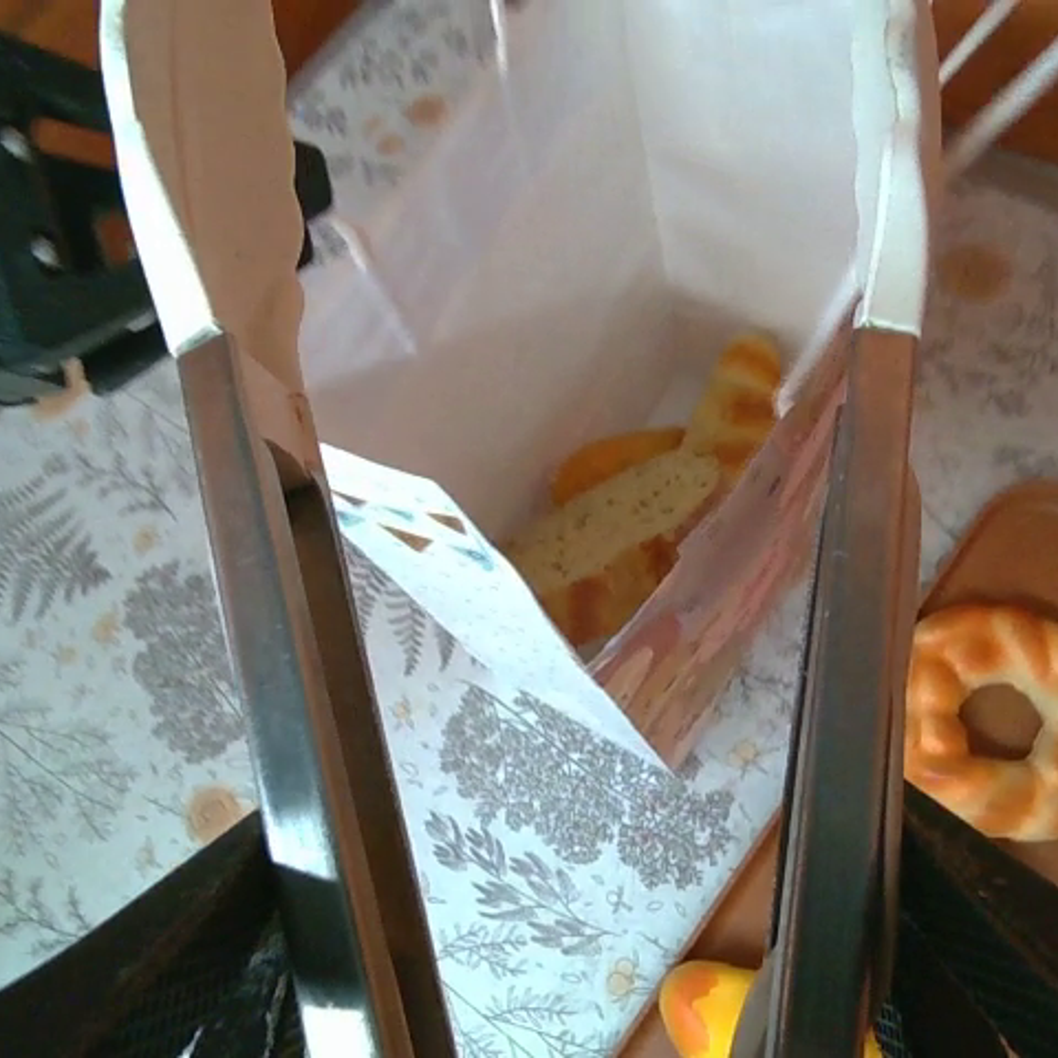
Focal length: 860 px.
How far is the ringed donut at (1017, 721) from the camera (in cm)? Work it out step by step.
Physical size ≈ 10.2 cm
Edges: (1015, 840), (1022, 609)
Size in pixels = √((1022 − 1015)² + (840 − 609)²) = 231 px
Depth = focal length × physical size ÷ size in pixels = 860 × 10.2 ÷ 231 = 38.0 cm
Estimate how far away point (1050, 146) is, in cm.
51.0
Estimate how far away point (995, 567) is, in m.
0.420
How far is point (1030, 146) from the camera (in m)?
0.518
